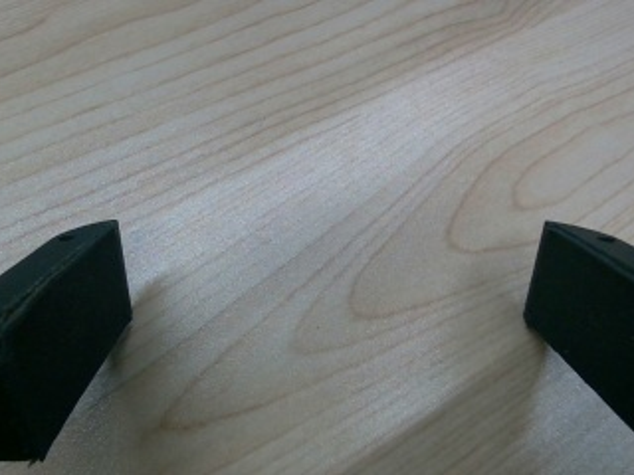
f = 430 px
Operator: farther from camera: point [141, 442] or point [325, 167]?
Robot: Point [325, 167].
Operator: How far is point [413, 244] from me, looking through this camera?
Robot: Approx. 12.6 cm.
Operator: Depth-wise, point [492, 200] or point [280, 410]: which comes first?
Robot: Point [280, 410].
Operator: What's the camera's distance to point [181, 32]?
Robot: Approx. 15.6 cm.
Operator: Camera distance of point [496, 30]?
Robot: Approx. 16.7 cm.
